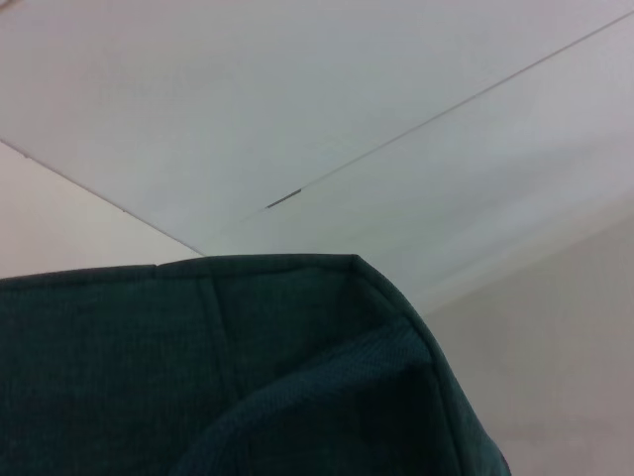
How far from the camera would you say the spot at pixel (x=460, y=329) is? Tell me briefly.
Around 166.5 centimetres.
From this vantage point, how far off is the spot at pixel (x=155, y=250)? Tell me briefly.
Close to 59.3 centimetres.
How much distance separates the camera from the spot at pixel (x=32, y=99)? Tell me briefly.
It's 40.0 centimetres away.
